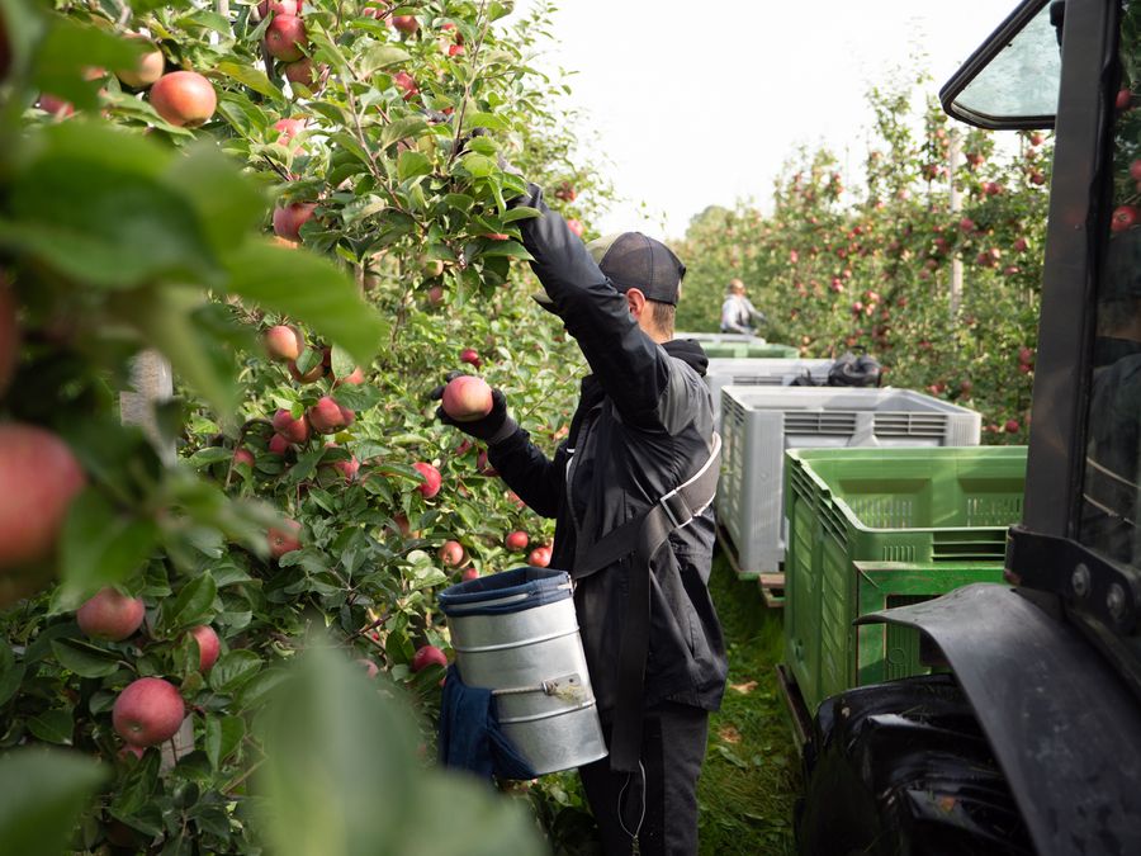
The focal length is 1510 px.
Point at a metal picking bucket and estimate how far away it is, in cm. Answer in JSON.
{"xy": [529, 663], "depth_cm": 288.1}
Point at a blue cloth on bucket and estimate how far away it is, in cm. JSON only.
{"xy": [476, 733], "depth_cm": 281.4}
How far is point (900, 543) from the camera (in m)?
3.385
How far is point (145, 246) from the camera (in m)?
1.398
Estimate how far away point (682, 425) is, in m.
3.209
